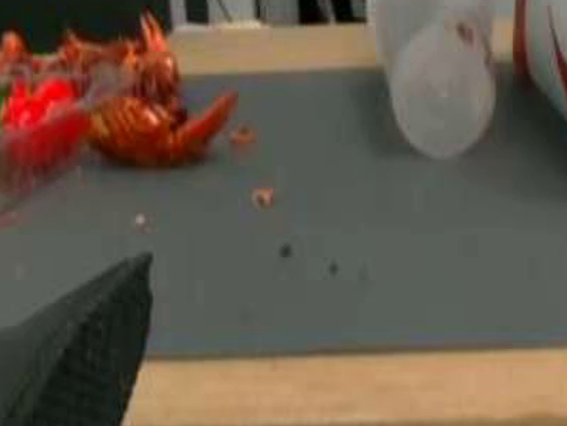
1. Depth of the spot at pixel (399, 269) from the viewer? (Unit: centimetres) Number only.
27.3
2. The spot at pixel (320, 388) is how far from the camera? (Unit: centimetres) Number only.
21.5
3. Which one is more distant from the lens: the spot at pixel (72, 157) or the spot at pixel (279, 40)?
spot at pixel (279, 40)
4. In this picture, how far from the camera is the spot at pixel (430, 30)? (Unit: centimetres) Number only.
36.6
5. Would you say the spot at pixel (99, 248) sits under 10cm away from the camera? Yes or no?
No.
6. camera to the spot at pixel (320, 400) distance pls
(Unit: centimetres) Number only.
21.0
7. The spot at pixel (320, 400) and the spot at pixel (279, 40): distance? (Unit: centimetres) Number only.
57.7
